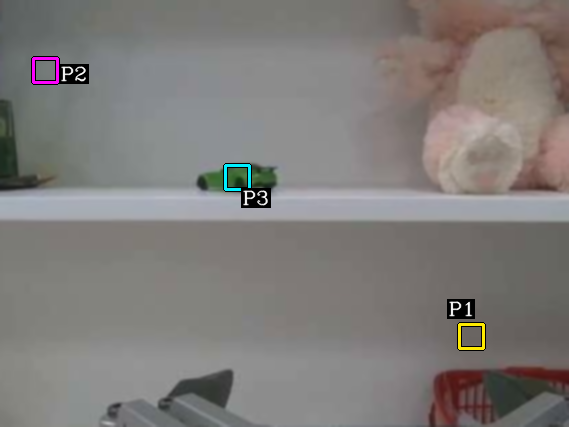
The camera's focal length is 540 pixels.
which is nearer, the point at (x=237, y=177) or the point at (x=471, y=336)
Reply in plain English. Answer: Should be the point at (x=237, y=177).
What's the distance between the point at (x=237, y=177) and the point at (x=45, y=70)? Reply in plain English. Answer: Straight line: 13.2 inches.
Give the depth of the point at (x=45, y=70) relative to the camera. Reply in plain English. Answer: The point at (x=45, y=70) sits about 26.4 inches away.
